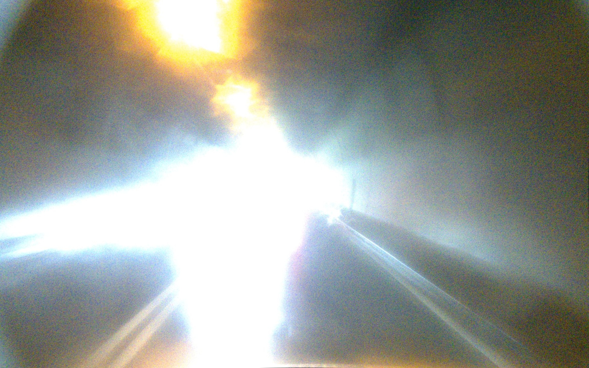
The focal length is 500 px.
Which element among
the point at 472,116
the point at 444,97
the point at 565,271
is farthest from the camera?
the point at 444,97

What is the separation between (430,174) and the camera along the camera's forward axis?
1254 cm

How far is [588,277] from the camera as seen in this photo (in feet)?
19.0

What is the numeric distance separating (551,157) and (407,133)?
8.13 m

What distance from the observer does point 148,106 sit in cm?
2121

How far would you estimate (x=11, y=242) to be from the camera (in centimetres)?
1163

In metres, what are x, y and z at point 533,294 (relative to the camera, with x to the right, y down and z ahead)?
(3.02, 1.40, 6.40)

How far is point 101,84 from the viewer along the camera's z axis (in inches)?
649

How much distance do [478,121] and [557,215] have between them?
9.19 ft

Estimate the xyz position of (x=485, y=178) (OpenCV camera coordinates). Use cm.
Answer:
(339, -4, 903)

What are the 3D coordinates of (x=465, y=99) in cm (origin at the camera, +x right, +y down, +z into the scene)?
(335, -157, 997)

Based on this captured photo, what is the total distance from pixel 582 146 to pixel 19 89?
1208cm

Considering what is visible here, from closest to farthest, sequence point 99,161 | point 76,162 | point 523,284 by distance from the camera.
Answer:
point 523,284, point 76,162, point 99,161

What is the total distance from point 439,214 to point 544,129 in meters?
4.75

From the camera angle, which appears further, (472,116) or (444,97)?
(444,97)

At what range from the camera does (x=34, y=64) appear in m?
12.4

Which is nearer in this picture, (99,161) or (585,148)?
(585,148)

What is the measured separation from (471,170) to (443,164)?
1639 millimetres

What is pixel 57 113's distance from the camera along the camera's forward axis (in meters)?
14.5

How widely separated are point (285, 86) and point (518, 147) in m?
12.5

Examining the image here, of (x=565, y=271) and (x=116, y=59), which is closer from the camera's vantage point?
(x=565, y=271)

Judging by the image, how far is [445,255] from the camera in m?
9.54

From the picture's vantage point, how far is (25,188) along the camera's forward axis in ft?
41.8
